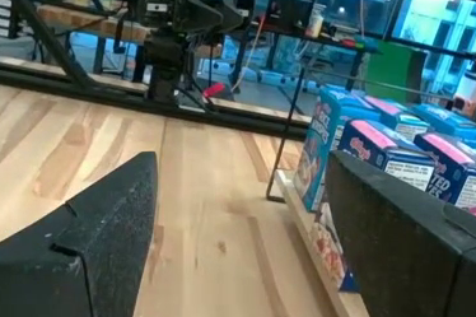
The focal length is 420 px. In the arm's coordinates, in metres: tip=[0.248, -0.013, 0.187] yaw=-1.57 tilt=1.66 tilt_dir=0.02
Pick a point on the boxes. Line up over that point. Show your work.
Boxes: at (419, 163)
Going straight down, the gripper lands: below the image
Gap right in the image ≈ 0.153 m
Gap up in the image ≈ 0.177 m
Image right, in the arm's axes = (cos(yaw), sin(yaw)) = (cos(-1.57), sin(-1.57)) = (0.001, -1.000)
Image up, in the arm's axes = (-sin(yaw), cos(yaw)) = (1.000, 0.001)
Move = gap right × image right + gap up × image up = 0.153 × (0.001, -1.000) + 0.177 × (1.000, 0.001) = (0.177, -0.153) m
Goal = tip + move = (0.248, -0.013) + (0.177, -0.153) = (0.425, -0.166) m
Distance to move = √(0.177² + (-0.153)²) = 0.234 m
Already lined up (within 0.02 m)? 0.234 ≥ 0.02, so no
